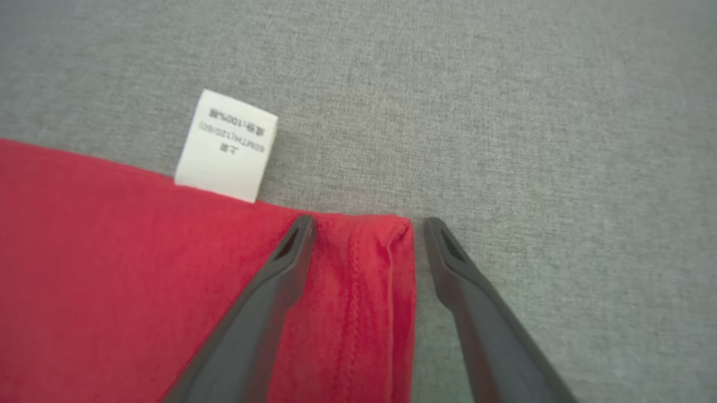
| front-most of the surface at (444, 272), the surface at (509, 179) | the surface at (444, 272) |
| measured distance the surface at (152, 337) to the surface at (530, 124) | 155 mm |
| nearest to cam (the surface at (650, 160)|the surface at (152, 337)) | the surface at (152, 337) |
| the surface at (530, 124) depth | 114 mm |
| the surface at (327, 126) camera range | 106 mm |
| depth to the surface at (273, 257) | 84 mm |
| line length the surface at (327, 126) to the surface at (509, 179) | 72 mm |
